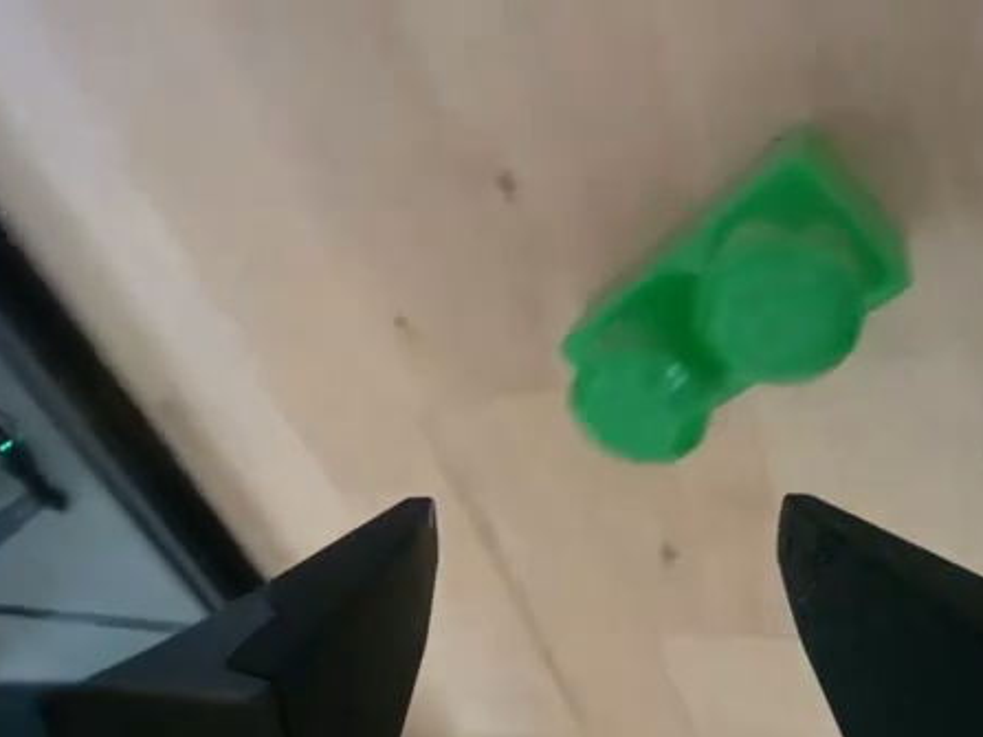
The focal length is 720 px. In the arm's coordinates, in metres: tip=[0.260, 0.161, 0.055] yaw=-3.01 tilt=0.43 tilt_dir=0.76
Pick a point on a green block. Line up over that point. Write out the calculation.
Green block: at (739, 298)
Going straight down, the gripper lands at: (659, 443)
Gap right in the image ≈ 0.010 m
Gap up in the image ≈ 0.030 m
Image right, in the arm's axes = (cos(yaw), sin(yaw)) = (cos(-3.01), sin(-3.01)) = (-0.991, -0.131)
Image up, in the arm's axes = (-sin(yaw), cos(yaw)) = (0.131, -0.991)
Move = gap right × image right + gap up × image up = 0.010 × (-0.991, -0.131) + 0.030 × (0.131, -0.991) = (-0.006, -0.031) m
Goal = tip + move = (0.260, 0.161) + (-0.006, -0.031) = (0.254, 0.130) m
Distance to move = √((-0.006)² + (-0.031)²) = 0.032 m
Lined up before the move (within 0.02 m)? 0.032 ≥ 0.02, so no
